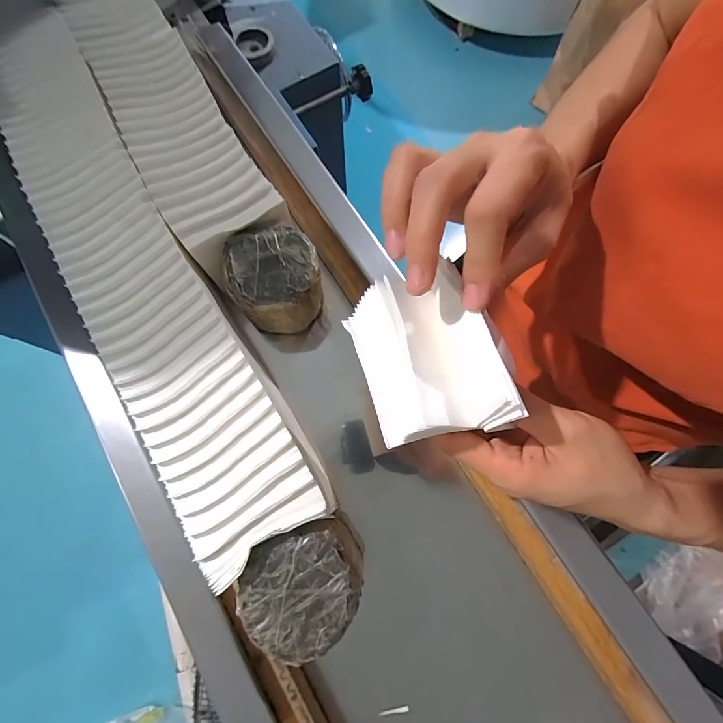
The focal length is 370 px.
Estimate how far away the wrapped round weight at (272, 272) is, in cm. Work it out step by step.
Endpoints: (272, 224), (273, 334)
Physical size ~ 10.5 cm
Apparent size = sqrt((273 - 272)**2 + (334 - 224)**2) = 110 px
Depth = focal length * physical size / apparent size = 370 * 10.5 / 110 = 35.3 cm
